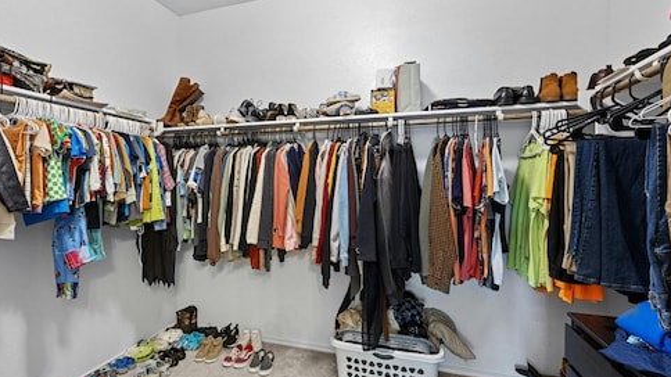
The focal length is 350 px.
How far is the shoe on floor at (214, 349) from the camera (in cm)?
253.9
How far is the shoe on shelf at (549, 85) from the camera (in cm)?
190.2
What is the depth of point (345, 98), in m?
2.347
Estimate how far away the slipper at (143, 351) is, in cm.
252.0
